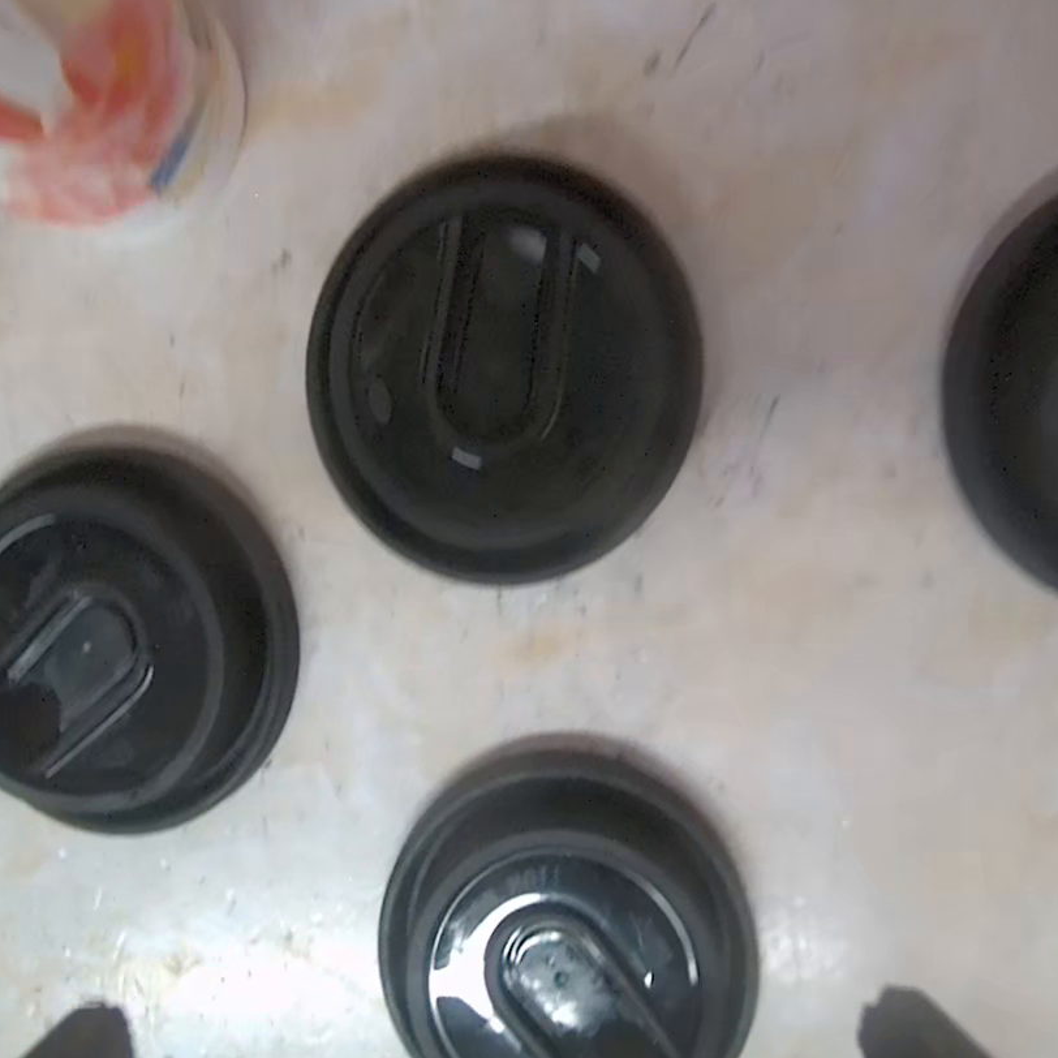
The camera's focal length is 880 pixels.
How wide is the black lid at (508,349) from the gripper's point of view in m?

about 0.087 meters

